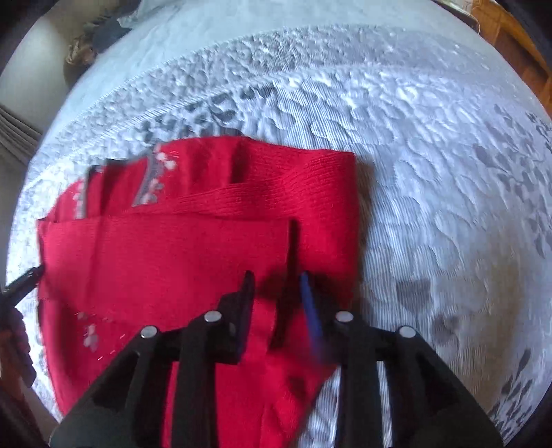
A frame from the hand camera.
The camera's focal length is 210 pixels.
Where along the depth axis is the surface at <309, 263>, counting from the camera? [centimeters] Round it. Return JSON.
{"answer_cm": 12}
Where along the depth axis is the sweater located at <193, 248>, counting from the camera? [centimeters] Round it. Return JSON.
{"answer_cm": 14}
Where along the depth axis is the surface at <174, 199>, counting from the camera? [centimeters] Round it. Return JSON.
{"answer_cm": 17}
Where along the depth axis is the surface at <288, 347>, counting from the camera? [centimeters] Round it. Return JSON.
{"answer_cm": 11}
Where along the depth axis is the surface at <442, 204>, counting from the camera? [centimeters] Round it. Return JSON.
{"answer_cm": 12}
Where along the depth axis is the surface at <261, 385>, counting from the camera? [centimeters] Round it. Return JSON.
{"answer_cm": 11}
